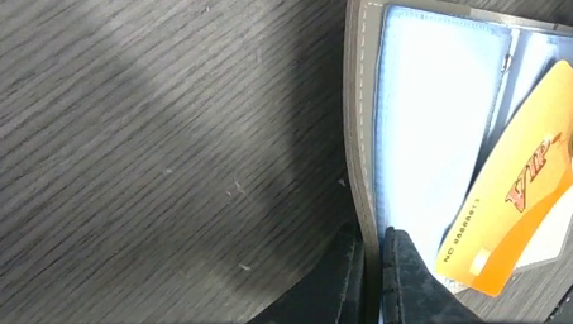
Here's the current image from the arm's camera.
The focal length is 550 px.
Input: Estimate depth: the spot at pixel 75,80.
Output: I'd say 4.2 in.
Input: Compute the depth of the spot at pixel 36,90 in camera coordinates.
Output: Maybe 4.1 in.
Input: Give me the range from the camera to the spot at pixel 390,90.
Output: The spot at pixel 390,90 sits about 5.7 in away.
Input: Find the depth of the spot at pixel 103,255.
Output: 4.8 in.
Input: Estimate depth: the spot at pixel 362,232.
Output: Around 5.4 in.
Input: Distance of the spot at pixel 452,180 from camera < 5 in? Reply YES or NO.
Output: NO
